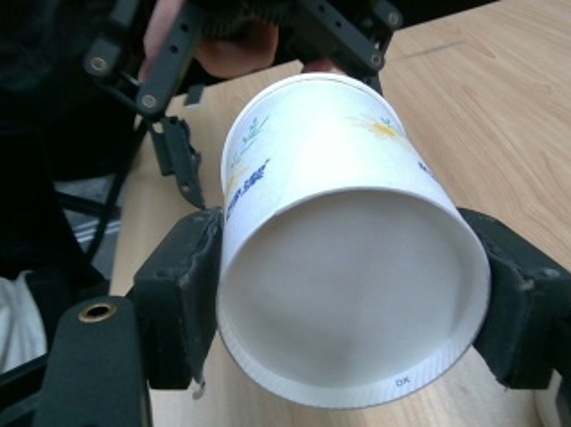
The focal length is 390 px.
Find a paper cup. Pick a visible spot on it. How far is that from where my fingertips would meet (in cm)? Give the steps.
Where the fingertips would meet: pixel (333, 237), depth: about 11.2 cm
Paper cup: pixel (352, 302), depth: about 7.5 cm
Ahead = object depth - fingertip depth = 7.5 - 11.2 = -3.7 cm
Right of the fingertips: about 0.1 cm
Down from the fingertips: about 1.0 cm
Total distance = sqrt(ahead^2 + right^2 + down^2) = sqrt((-3.7)^2 + 0.1^2 + 1.0^2) = 3.8 cm
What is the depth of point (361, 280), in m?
0.074
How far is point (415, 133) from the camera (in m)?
0.351
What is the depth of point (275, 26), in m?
0.197
